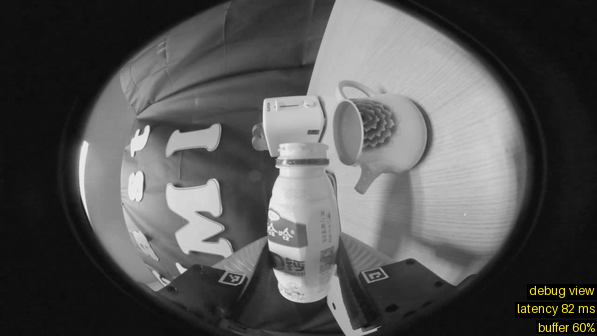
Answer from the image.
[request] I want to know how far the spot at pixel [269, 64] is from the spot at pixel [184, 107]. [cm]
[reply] 50.0 centimeters
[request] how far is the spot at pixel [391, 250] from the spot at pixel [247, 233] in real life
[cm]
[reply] 48.3 centimeters
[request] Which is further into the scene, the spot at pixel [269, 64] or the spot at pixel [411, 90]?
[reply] the spot at pixel [269, 64]
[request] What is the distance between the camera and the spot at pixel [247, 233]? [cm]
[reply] 48.5 centimeters
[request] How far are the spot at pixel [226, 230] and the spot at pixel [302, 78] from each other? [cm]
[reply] 78.8 centimeters
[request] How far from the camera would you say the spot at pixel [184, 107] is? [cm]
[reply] 54.0 centimeters
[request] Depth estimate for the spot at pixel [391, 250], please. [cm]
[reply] 15.6 centimeters
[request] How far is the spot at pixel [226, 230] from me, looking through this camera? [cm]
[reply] 48.0 centimeters
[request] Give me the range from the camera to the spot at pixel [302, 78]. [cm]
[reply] 55.1 centimeters
